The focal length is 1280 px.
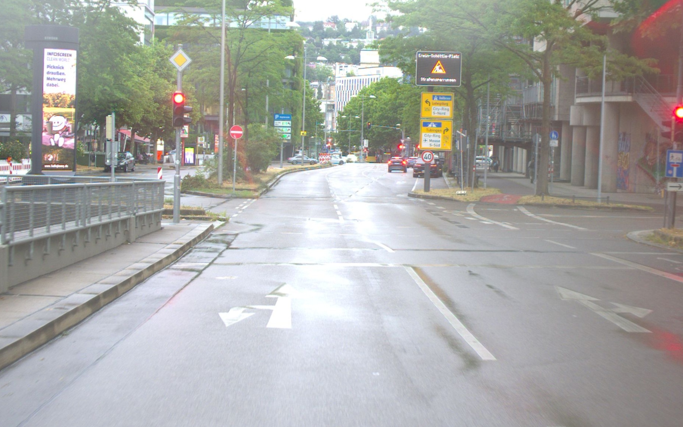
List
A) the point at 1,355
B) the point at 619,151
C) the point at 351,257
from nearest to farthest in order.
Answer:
1. the point at 1,355
2. the point at 351,257
3. the point at 619,151

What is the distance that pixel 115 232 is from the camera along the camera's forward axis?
20.9 meters

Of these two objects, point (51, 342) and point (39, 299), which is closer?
point (51, 342)

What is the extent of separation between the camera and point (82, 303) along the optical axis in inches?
519

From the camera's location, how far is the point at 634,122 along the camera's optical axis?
65381 millimetres

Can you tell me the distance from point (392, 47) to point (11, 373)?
5310cm

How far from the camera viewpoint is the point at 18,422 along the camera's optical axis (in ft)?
25.2

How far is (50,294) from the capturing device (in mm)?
13726

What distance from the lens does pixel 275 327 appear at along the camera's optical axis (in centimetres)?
1272

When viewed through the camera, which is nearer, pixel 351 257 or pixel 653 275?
pixel 653 275

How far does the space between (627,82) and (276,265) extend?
4644cm

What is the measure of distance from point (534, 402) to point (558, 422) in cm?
70

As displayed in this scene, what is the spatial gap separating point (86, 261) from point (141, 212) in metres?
5.13

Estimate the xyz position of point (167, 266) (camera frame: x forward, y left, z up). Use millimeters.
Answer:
(19658, 2683, -816)

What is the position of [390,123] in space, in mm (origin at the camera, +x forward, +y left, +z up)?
(59595, -2269, 4149)

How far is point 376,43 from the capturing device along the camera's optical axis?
6462 cm

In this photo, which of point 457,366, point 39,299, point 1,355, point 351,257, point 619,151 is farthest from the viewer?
point 619,151

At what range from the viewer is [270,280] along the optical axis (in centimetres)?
1749

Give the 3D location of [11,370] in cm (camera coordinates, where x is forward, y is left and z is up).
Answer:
(977, 253, -119)

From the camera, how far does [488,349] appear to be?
37.6ft

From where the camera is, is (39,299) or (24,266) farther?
(24,266)

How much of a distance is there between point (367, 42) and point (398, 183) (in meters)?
6.67

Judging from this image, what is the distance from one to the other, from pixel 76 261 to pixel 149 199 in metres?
6.56
